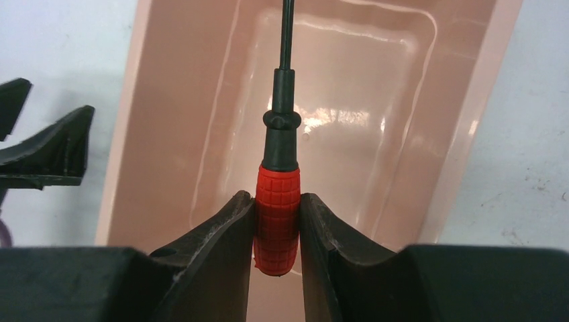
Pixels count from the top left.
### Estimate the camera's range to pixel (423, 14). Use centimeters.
Approximately 23.7 centimeters

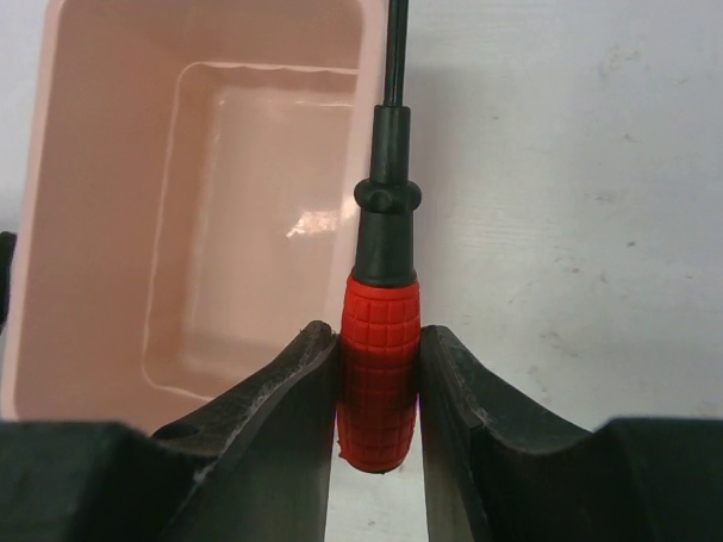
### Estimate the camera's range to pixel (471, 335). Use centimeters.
Approximately 38.1 centimeters

